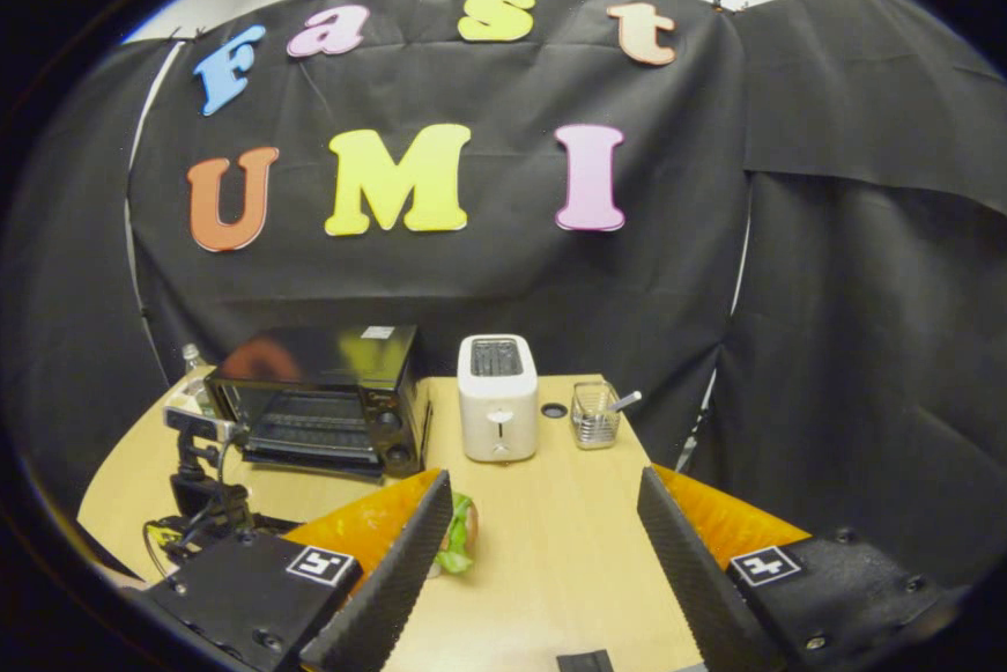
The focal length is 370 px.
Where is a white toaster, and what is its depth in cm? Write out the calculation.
Position in the image: (496, 376)
Opposite edges: (460, 398), (537, 397)
Size in pixels = √((537 - 460)² + (398 - 397)²) = 77 px
True size ≈ 11.2 cm
Depth = focal length × true size / size in pixels = 370 × 11.2 / 77 = 53.8 cm
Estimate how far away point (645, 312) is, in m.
0.909
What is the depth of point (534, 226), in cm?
80.9
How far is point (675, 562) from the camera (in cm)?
8.8
